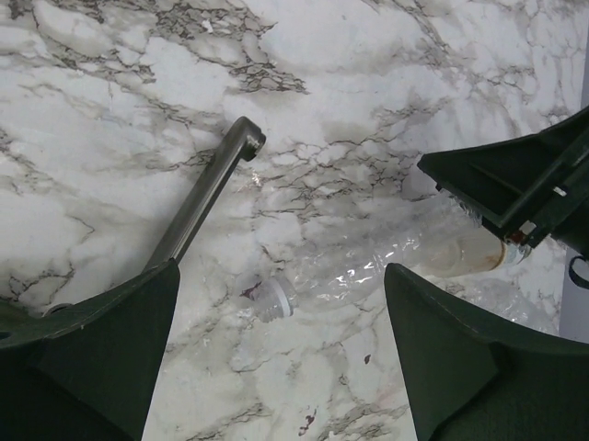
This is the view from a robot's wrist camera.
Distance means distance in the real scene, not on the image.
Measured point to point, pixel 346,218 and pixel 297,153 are 7.6 centimeters apart.
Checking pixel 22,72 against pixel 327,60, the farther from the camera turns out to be pixel 327,60.
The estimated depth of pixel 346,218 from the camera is 33.2 centimeters.
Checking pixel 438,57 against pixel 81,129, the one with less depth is pixel 81,129.
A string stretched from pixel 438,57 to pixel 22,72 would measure 37.7 centimeters.
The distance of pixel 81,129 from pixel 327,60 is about 20.1 centimeters.
